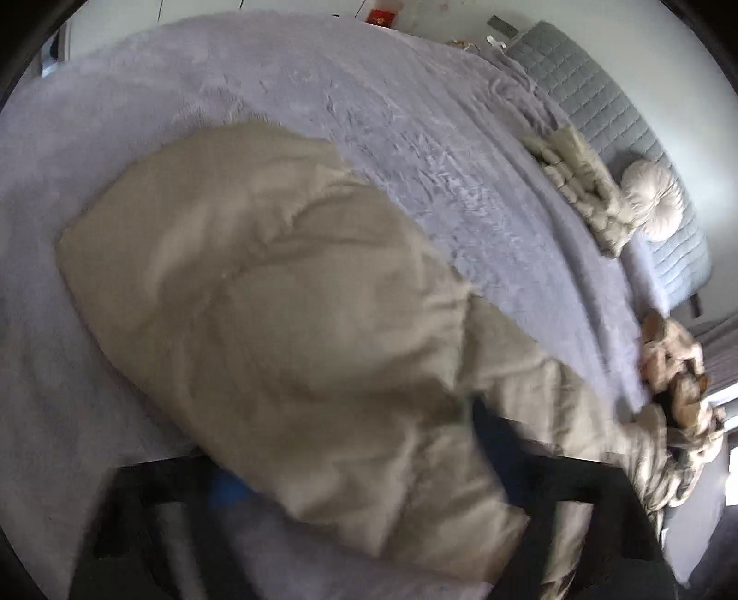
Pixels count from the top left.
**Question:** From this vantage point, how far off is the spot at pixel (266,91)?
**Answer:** ~13.3 centimetres.

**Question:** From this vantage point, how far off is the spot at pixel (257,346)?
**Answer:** ~8.8 centimetres.

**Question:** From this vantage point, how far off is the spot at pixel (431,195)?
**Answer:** ~16.3 centimetres.

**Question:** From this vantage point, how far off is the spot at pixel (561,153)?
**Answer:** ~42.6 centimetres.

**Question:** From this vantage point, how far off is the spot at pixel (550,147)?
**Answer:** ~43.0 centimetres.

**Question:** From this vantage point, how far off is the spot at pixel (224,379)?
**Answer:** ~8.0 centimetres.

